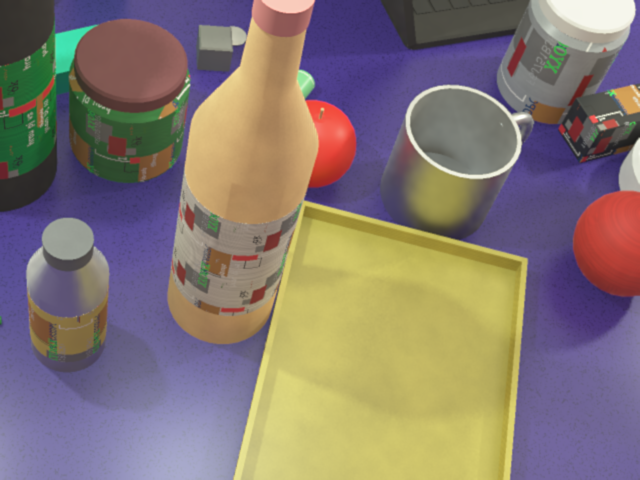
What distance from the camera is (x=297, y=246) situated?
2.725ft

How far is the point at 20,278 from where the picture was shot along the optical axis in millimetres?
775

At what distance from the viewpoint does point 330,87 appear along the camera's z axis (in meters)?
0.932

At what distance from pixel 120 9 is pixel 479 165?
0.332 m

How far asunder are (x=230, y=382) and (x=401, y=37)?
0.376m

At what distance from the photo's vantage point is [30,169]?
77.9cm

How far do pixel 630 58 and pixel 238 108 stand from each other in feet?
1.784

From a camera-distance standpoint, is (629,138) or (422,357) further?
(629,138)

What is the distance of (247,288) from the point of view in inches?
28.24

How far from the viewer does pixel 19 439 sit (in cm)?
71.0

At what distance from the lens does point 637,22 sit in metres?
1.052

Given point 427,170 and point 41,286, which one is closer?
point 41,286

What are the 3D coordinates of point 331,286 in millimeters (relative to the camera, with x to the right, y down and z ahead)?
(9, 34, 816)

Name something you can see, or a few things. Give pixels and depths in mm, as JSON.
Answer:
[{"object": "mug", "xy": [456, 145], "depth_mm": 894}]

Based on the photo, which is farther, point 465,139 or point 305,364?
point 465,139

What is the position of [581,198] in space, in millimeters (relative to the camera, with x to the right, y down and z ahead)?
(217, -34, 914)

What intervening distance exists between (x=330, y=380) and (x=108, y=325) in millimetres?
160

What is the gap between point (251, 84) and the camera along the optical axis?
590 millimetres
